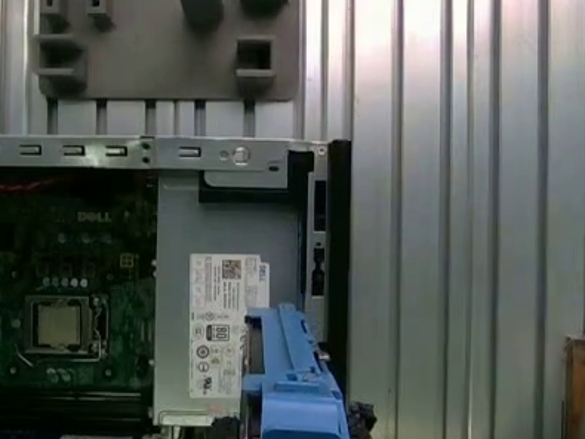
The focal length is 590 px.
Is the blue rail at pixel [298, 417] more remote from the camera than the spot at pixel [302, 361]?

nope

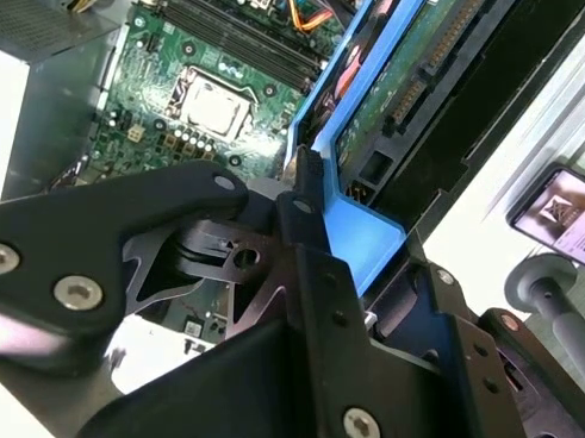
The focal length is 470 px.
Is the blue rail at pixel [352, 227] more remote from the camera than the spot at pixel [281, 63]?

nope

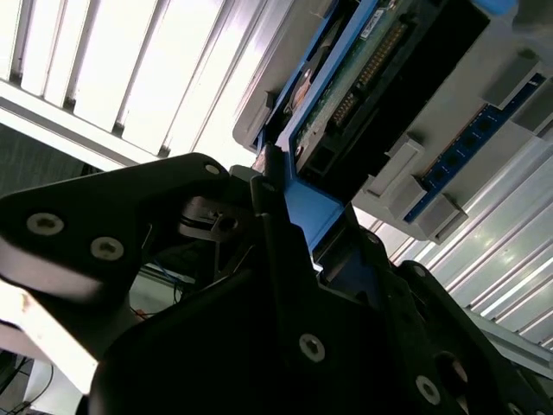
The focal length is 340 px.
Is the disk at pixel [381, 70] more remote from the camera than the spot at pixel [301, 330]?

yep

